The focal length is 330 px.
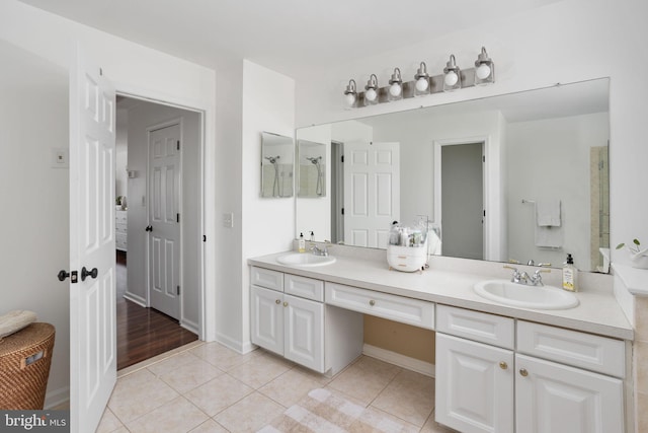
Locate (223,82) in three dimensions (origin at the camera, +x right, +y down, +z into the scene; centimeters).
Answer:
(-86, -114, 280)

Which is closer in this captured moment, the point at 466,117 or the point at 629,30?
the point at 629,30

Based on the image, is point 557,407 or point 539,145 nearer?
point 557,407

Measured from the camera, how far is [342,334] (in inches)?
95.0

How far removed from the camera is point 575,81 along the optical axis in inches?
71.0

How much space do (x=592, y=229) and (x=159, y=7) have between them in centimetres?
274

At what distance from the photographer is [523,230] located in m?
2.01

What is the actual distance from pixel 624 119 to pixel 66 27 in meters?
3.21

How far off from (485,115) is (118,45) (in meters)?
2.52

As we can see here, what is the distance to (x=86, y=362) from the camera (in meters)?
1.62

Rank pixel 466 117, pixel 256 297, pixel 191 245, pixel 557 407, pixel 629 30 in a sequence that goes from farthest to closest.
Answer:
1. pixel 191 245
2. pixel 256 297
3. pixel 466 117
4. pixel 629 30
5. pixel 557 407

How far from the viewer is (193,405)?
2014 mm

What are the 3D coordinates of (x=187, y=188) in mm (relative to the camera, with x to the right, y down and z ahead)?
(-1327, -276, 3203)

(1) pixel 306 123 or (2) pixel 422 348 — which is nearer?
(2) pixel 422 348

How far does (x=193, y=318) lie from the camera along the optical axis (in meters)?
3.18

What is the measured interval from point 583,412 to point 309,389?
1.47 metres

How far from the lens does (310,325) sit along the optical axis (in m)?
2.29

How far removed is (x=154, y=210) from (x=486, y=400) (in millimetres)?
3534

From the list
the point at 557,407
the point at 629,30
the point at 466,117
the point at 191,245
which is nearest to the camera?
the point at 557,407

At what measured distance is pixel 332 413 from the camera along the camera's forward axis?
6.36ft

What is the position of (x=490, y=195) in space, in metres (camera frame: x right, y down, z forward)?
(1.08, -0.14, 2.13)

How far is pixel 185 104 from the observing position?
2.67m

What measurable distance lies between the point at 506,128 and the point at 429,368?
1.71 m
